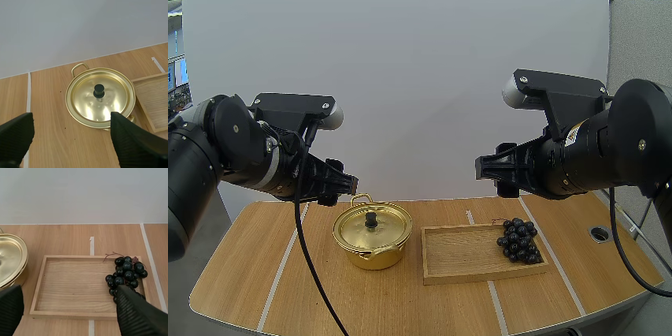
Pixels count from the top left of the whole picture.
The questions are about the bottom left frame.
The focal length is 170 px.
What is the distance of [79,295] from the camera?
40.8 cm

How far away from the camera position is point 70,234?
1.795 feet

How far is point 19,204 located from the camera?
52.1 centimetres

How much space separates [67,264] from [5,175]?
0.290 metres

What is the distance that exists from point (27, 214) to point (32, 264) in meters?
0.178

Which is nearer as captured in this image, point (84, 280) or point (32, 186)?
point (84, 280)

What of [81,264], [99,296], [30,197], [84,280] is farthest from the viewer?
[30,197]

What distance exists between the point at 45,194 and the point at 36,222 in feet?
0.393

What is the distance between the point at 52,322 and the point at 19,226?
1.152ft

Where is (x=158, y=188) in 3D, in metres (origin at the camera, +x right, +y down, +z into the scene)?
(0.209, -0.176, 0.459)

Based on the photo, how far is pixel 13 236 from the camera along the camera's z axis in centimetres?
44.8

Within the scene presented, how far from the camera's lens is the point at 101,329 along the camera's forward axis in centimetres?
36.6

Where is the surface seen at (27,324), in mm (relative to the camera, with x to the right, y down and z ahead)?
(-124, 161, 381)

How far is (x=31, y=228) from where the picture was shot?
22.54 inches

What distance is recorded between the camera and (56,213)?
545mm

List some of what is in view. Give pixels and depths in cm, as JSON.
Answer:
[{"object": "grapes", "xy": [126, 272], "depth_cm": 37.3}]

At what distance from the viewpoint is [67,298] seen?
0.404 m

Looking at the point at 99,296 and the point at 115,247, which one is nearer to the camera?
the point at 99,296
